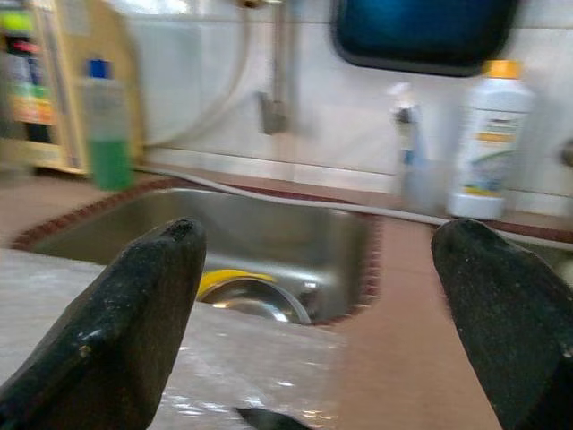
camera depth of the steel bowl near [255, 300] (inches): 19.5
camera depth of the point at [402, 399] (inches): 9.2
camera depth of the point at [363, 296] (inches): 13.9
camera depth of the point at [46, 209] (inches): 20.1
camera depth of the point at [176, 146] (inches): 29.0
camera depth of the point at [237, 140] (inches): 27.5
